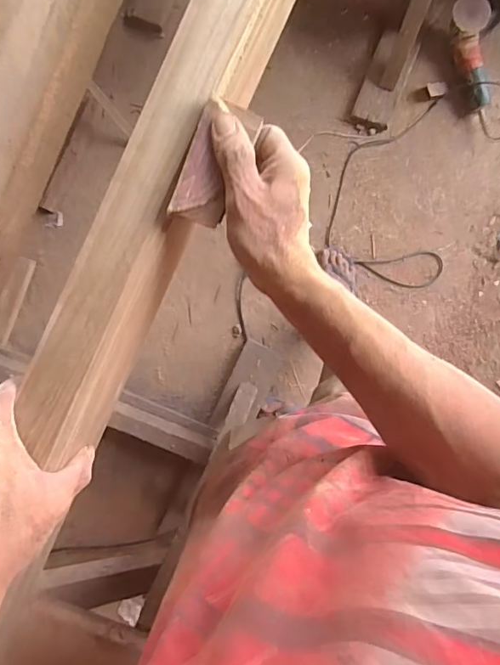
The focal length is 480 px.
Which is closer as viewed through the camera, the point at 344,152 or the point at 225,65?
the point at 225,65

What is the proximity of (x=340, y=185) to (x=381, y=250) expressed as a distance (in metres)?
0.21

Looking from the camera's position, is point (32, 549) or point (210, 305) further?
point (210, 305)

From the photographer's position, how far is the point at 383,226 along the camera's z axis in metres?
1.30

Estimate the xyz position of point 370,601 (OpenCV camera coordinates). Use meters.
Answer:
(0.055, 0.123, 0.217)

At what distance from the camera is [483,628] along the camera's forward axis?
185mm

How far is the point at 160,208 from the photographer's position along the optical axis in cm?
37.5

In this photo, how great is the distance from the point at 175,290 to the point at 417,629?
118.4cm

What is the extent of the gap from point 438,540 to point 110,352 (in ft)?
0.90

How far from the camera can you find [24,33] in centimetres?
40.4

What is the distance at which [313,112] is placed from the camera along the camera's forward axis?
1.30 meters

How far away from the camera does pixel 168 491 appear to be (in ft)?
4.46

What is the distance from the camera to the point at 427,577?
216 millimetres

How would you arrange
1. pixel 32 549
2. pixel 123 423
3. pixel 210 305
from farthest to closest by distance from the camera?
pixel 210 305
pixel 123 423
pixel 32 549

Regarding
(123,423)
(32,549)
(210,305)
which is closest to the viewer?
(32,549)

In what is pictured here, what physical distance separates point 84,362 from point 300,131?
1.14 metres

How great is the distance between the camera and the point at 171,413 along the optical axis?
4.310 ft

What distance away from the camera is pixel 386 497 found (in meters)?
0.32

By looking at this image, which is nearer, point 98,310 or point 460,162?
point 98,310

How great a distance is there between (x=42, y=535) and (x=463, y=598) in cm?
28.9

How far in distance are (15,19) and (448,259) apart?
116.9 cm

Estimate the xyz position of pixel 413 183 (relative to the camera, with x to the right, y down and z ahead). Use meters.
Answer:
(0.451, -0.413, 1.288)

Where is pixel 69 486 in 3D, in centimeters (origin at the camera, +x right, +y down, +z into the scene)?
(-14.3, 12.2, 38.7)
